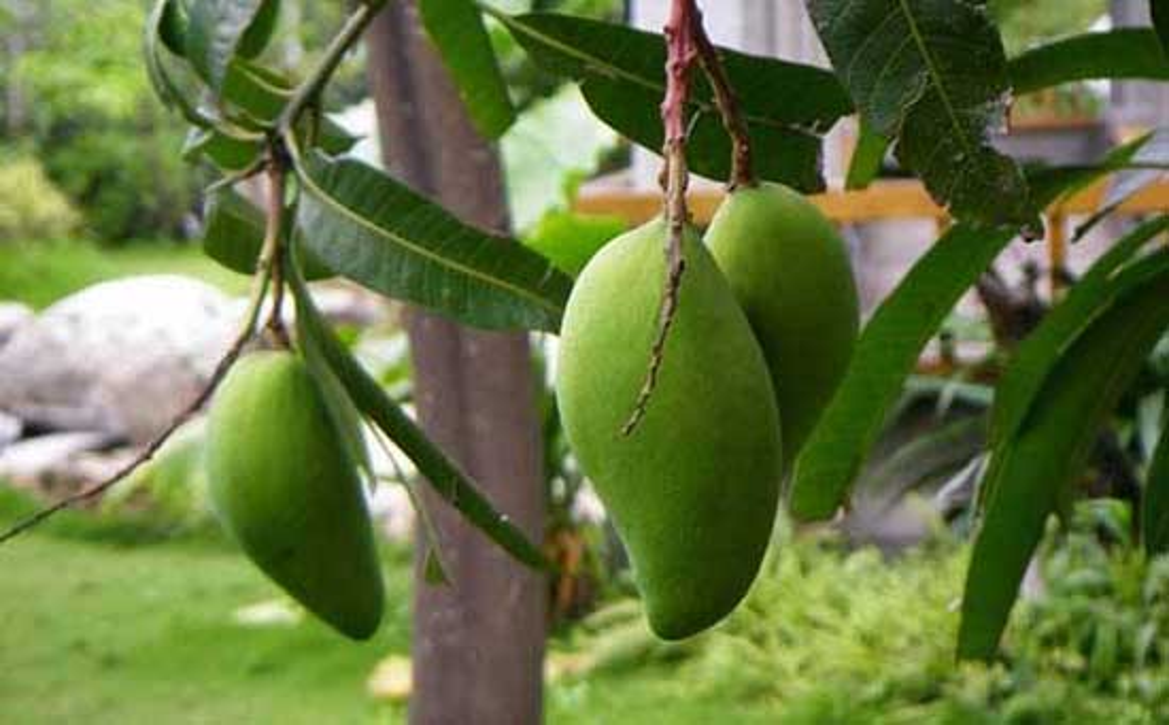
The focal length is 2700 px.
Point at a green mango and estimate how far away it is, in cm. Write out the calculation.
Pixel: (681, 432)
Edge pixels: (630, 232), (710, 624)
Span in pixels = sqrt((710 - 630)**2 + (624 - 232)**2) = 400 px
Real span ~ 10.1 cm
Depth = focal length * real span / span in pixels = 2700 * 10.1 / 400 = 68.2 cm
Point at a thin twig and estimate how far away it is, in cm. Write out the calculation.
Pixel: (275, 247)
Edge pixels: (275, 145), (279, 345)
Span in pixels = sqrt((279 - 275)**2 + (345 - 145)**2) = 200 px
Real span ~ 6.4 cm
Depth = focal length * real span / span in pixels = 2700 * 6.4 / 200 = 86.4 cm
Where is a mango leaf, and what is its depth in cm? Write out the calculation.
Pixel: (642, 86)
Edge pixels: (494, 13), (817, 137)
Span in pixels = sqrt((817 - 494)**2 + (137 - 13)**2) = 346 px
Real span ~ 11.3 cm
Depth = focal length * real span / span in pixels = 2700 * 11.3 / 346 = 88.2 cm
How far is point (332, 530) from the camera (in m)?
0.82
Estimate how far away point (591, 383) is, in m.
0.69
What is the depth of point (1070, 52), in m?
1.12
